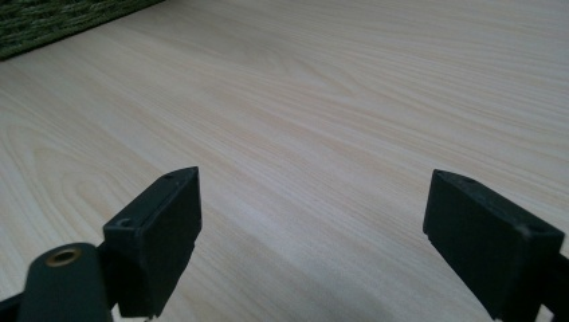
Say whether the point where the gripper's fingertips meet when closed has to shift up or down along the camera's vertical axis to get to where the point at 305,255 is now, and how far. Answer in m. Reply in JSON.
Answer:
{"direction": "down", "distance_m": 0.036}

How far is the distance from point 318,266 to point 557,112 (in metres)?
0.194

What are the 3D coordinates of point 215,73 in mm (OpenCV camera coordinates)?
(-57, -74, 243)

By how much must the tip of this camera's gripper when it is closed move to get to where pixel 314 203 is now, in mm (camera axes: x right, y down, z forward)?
(8, 14, 44)

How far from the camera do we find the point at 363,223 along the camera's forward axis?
5.79 inches

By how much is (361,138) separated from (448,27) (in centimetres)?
17.9

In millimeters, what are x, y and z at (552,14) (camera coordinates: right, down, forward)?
(263, -145, 284)

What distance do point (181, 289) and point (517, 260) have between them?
0.402ft

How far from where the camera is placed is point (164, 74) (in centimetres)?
24.6

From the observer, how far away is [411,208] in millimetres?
151

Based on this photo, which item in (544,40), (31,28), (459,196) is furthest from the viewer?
(31,28)

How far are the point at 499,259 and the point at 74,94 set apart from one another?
28.5cm

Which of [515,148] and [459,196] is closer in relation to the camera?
[459,196]

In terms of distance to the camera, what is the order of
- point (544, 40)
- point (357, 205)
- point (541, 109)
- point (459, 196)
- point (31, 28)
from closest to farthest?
point (459, 196), point (357, 205), point (541, 109), point (544, 40), point (31, 28)

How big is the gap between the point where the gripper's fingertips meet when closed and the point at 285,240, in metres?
0.044

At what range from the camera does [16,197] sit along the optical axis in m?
0.167

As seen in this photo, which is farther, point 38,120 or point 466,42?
point 466,42

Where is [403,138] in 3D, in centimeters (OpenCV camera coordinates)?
(7.6, -1.5, 18.4)

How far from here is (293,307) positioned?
123 mm

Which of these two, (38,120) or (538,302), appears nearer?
(538,302)

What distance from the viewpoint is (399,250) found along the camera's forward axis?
137 millimetres

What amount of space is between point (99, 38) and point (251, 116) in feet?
0.695

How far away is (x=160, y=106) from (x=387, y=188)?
0.169 m

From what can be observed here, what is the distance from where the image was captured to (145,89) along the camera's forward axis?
0.233 m

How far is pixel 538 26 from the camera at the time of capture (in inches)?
10.56

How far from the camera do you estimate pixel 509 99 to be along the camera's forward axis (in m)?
0.204

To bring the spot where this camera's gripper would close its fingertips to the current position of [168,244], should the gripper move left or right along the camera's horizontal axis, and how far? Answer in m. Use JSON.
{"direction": "left", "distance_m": 0.038}
